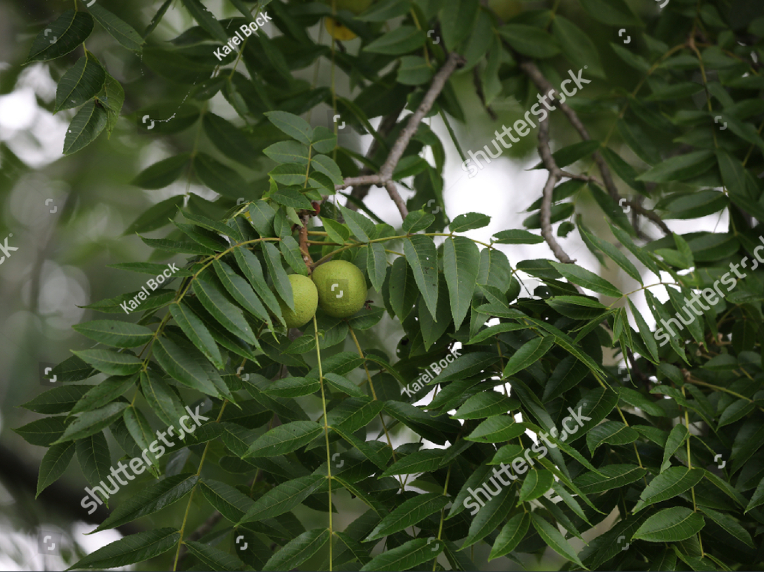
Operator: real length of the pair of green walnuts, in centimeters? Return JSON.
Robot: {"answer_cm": 8}
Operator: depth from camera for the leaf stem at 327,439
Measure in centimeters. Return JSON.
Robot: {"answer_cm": 62}
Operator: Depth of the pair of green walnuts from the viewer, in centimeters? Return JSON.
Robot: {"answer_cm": 69}
